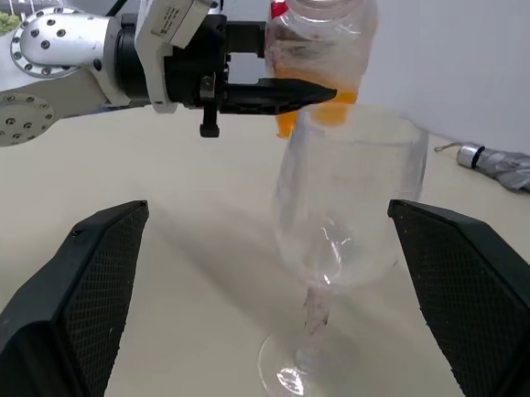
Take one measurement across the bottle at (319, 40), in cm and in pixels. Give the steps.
Actual size ~ 6.0 cm
Opposite edges: (267, 38), (371, 43)
Apparent size = sqrt((371 - 267)**2 + (43 - 38)**2) = 104 px
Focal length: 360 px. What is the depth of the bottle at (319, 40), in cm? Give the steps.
Distance = focal length * actual size / apparent size = 360 * 6.0 / 104 = 20.8 cm
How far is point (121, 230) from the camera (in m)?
0.082
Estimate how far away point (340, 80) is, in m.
0.225
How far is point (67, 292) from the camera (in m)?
0.060
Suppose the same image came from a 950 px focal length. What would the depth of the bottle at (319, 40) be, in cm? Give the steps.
Distance = focal length * actual size / apparent size = 950 * 6.0 / 104 = 54.8 cm
